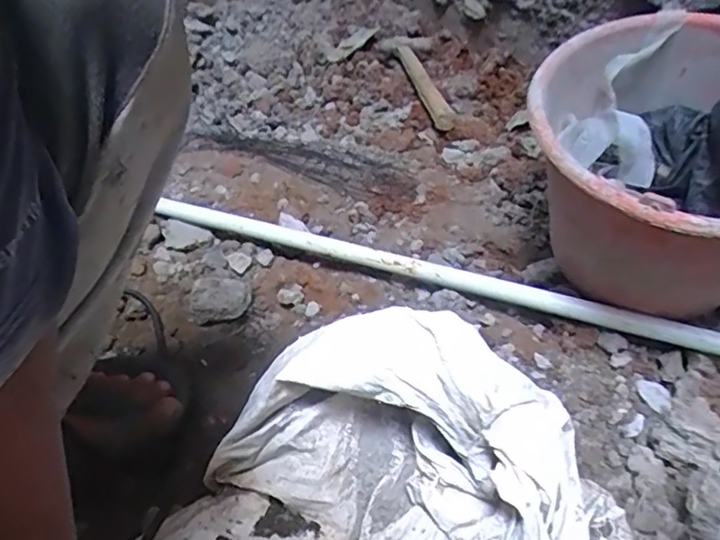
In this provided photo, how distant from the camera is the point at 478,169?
0.80 m

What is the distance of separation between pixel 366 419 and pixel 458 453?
0.09 meters

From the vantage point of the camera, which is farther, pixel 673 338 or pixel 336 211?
pixel 336 211

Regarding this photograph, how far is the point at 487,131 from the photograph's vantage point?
876 millimetres

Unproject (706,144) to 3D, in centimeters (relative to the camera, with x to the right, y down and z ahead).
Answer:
(33.0, -12.0, 54.8)

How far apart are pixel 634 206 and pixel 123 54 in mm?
361

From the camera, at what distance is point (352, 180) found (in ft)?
2.67

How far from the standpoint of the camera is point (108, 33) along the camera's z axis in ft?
0.86

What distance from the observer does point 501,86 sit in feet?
3.07

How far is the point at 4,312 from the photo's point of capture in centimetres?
23.3

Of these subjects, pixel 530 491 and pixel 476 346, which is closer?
pixel 530 491

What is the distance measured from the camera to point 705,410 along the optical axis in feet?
1.69

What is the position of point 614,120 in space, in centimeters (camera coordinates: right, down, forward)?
(23.7, -14.0, 53.8)

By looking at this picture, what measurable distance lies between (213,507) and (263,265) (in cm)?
31.5

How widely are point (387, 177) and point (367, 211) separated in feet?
0.24

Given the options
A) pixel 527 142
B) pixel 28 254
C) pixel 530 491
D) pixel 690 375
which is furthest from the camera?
pixel 527 142

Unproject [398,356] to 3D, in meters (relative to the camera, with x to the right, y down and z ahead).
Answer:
(0.028, 0.063, 0.414)

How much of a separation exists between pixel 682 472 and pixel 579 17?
651mm

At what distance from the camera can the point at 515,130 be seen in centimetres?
80.8

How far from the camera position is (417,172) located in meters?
0.82

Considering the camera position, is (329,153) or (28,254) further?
(329,153)

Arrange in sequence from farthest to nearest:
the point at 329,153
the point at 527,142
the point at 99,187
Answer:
the point at 329,153 → the point at 527,142 → the point at 99,187

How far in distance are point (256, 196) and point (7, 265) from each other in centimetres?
59.3
